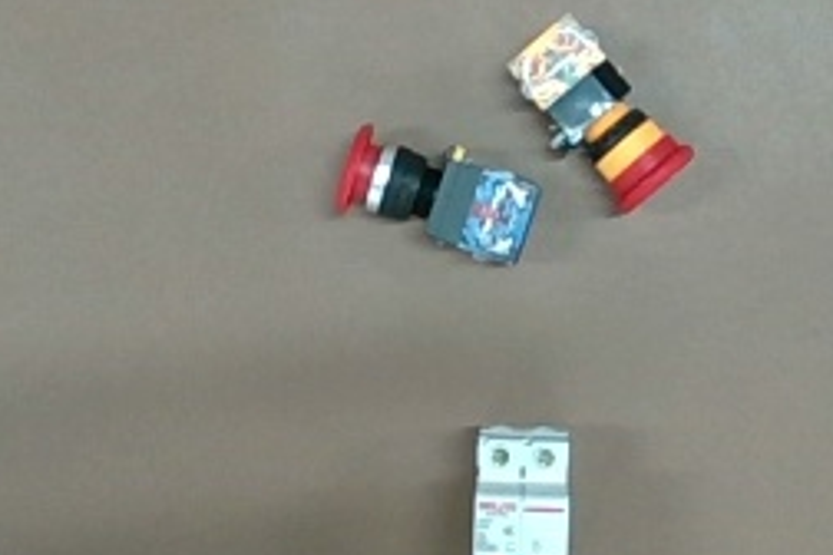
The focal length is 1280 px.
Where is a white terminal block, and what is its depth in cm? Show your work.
Position in the image: (520, 487)
Edge pixels: (474, 530), (566, 530)
Size in pixels = 566 - 474 = 92 px
True size ~ 3.5 cm
Distance = focal length * true size / size in pixels = 1280 * 3.5 / 92 = 48.7 cm
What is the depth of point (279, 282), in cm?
53.9
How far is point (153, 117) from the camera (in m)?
0.535
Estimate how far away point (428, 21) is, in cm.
52.8
